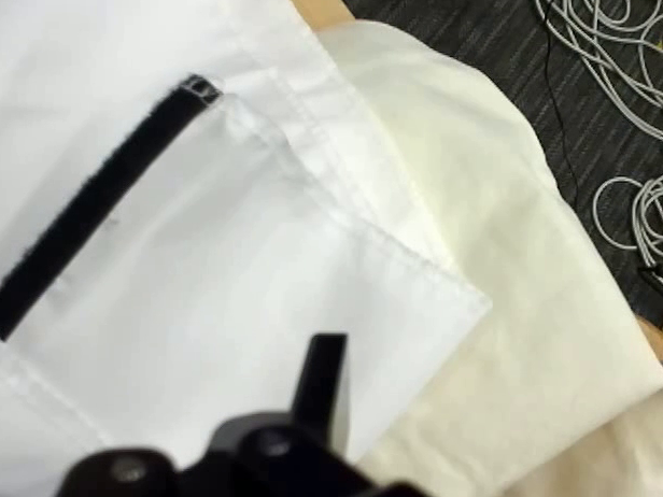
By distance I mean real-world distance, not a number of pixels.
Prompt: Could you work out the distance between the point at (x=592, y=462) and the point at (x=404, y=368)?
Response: About 99 mm.

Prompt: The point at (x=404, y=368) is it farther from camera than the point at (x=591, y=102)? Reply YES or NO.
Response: NO.

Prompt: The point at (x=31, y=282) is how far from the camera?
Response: About 229 mm.

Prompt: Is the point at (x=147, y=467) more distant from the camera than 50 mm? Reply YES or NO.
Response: YES.

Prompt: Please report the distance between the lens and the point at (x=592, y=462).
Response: About 309 mm.

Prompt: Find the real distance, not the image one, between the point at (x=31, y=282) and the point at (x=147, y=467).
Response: About 136 mm.

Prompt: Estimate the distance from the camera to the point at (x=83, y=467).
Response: About 108 mm.

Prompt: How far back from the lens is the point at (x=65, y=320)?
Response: About 231 mm.

